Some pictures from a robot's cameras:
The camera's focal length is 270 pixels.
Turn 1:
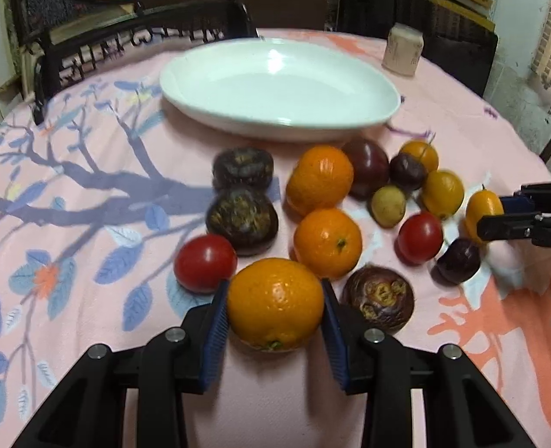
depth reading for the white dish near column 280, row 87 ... 27.8 centimetres
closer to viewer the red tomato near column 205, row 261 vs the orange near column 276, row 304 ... the orange
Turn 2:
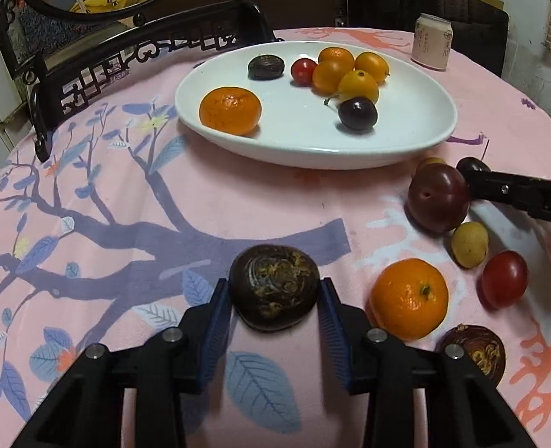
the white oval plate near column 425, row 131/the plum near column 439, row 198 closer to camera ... the plum
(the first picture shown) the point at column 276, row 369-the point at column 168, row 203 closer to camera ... the point at column 276, row 369
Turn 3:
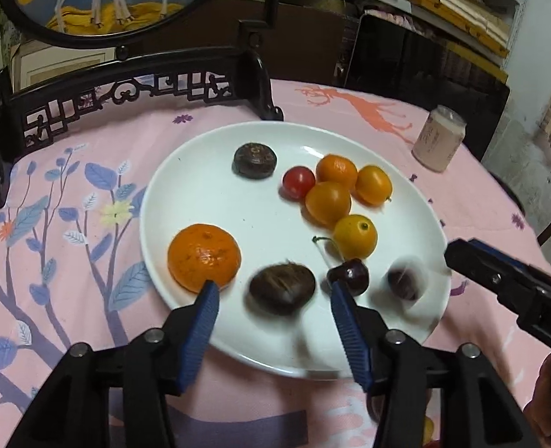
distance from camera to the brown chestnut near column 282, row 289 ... 15.5 centimetres
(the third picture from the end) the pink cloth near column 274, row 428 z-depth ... 9.6 centimetres
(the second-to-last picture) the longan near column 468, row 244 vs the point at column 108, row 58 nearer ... the longan near column 468, row 244
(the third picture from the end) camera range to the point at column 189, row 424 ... 9.3 centimetres
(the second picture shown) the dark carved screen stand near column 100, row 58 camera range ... 26.0 centimetres
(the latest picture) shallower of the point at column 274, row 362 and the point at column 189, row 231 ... the point at column 274, row 362
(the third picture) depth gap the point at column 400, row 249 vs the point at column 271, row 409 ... 9.6 centimetres
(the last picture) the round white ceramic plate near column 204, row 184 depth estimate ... 22.8 centimetres
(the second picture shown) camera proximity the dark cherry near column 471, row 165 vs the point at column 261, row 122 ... the dark cherry near column 471, row 165
